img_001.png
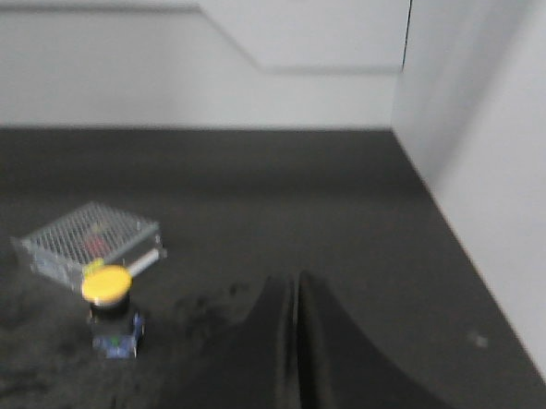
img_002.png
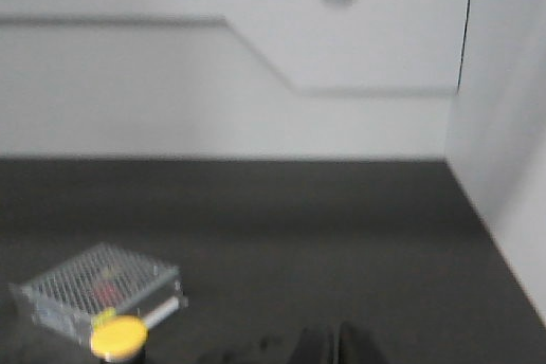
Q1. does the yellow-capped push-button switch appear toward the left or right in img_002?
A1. left

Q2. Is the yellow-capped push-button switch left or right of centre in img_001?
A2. left

